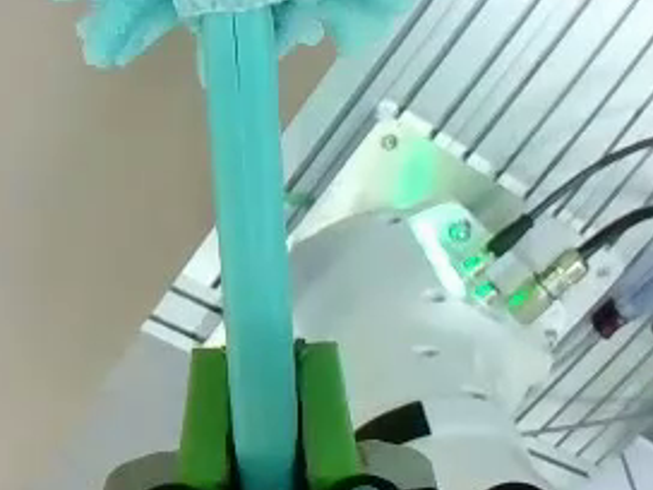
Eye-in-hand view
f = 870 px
[INFO] pixel (454, 457) distance to camera: 426 millimeters
[INFO] pixel (430, 30) distance to camera: 536 millimeters
[INFO] farther object (pixel (178, 150) | pixel (445, 157)): pixel (445, 157)
